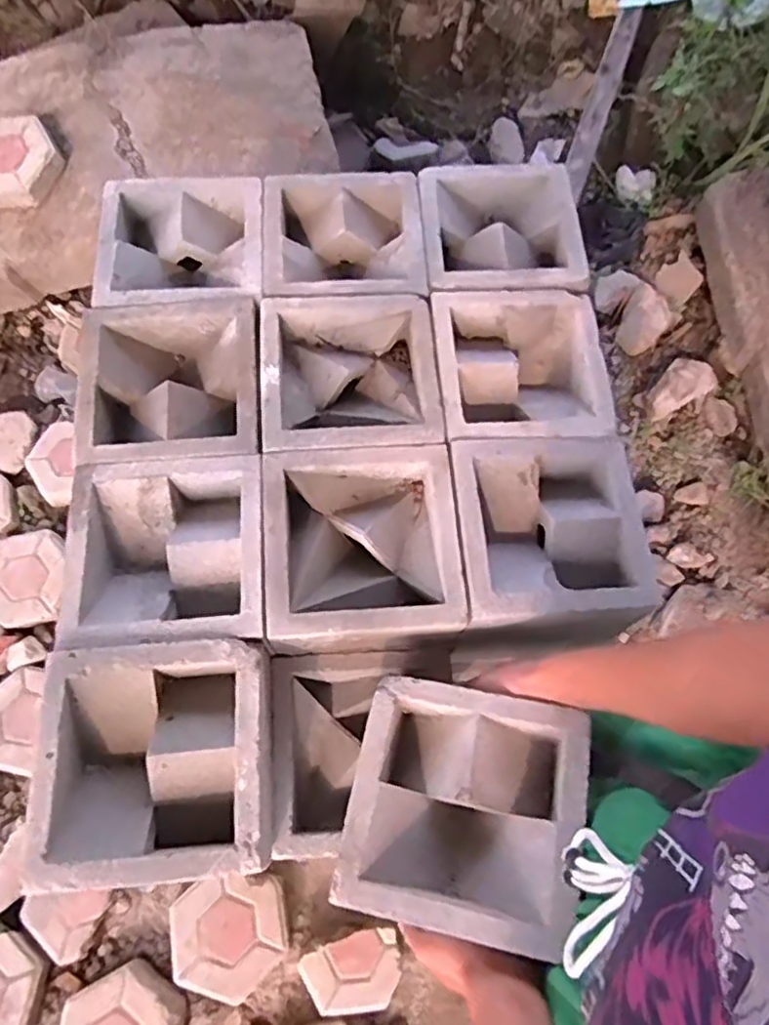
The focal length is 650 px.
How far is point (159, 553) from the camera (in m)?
0.65
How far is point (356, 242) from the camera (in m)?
0.80
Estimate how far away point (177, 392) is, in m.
0.72
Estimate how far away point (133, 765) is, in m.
0.56
